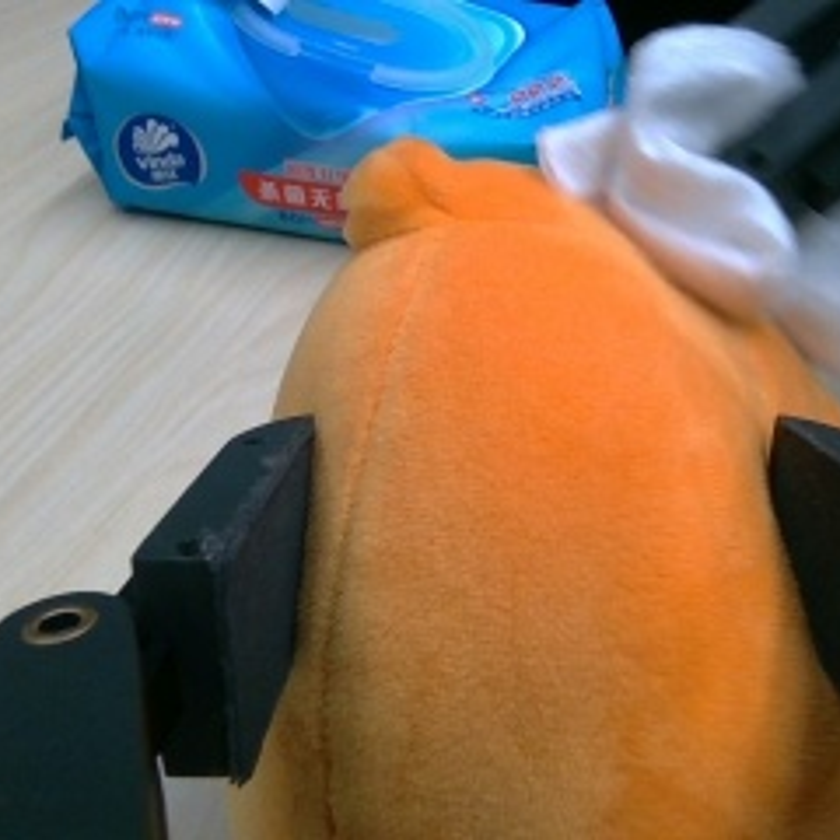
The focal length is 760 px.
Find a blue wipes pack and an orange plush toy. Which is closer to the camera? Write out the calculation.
Blue wipes pack: at (243, 96), depth ≈ 25.7 cm
Orange plush toy: at (561, 684), depth ≈ 7.9 cm
Depths: 7.9 < 25.7
Closer to the camera: orange plush toy
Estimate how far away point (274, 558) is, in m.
0.079
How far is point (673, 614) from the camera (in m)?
0.082
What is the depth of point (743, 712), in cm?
8.1
